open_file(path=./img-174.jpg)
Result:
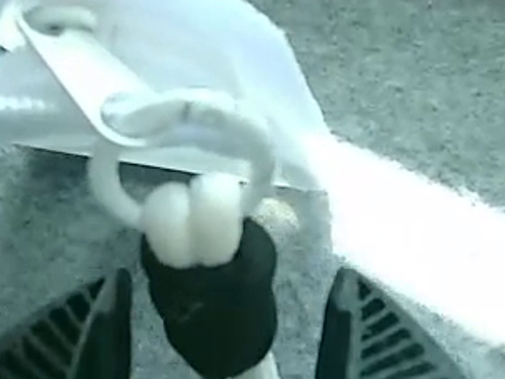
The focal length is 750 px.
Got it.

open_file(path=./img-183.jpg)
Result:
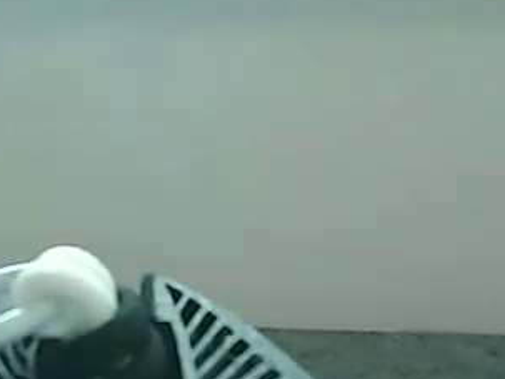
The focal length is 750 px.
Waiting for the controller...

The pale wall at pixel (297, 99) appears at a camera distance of 0.46 metres.
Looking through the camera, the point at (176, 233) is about 0.49 metres away.
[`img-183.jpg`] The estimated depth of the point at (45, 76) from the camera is 0.45 metres.
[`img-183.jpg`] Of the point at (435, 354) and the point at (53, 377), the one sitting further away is the point at (435, 354).
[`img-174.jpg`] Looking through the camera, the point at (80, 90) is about 0.10 metres away.
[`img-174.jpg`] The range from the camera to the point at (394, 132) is 0.30 metres.
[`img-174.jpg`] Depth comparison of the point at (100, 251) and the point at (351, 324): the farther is the point at (100, 251).
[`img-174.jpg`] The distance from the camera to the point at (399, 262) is 0.26 metres.
